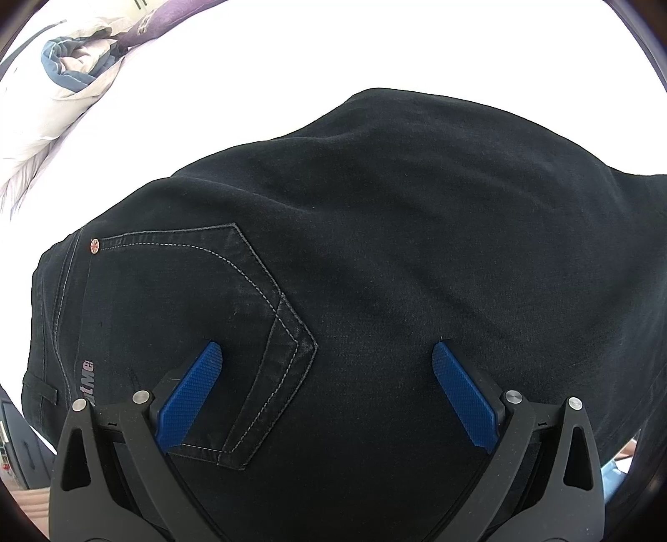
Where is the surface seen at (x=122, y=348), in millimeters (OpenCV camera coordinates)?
(-136, 49, 127)

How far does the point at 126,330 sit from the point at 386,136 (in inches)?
7.91

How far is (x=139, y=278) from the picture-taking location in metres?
0.135

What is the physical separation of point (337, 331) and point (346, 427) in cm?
4.7

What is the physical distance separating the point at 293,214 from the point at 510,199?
124 millimetres

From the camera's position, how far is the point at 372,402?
0.107 meters

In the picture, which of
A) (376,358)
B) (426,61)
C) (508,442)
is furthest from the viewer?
(426,61)

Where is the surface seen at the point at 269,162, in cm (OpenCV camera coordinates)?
(-3.5, -6.6, 14.1)

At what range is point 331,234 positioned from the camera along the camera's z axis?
127mm

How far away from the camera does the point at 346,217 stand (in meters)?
0.130

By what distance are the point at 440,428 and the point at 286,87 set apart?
40.2 centimetres

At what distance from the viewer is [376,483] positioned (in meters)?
0.095

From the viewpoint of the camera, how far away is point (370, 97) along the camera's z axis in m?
0.144

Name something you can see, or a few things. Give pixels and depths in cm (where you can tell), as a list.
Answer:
- back pocket (200, 317): 12.5 cm
- rumpled duvet (63, 79)
- black pants (396, 250): 12.2 cm

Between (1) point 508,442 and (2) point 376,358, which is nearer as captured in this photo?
(1) point 508,442

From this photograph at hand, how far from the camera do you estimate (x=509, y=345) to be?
10.1cm

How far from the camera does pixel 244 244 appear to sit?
13.0 centimetres

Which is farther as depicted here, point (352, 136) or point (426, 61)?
point (426, 61)
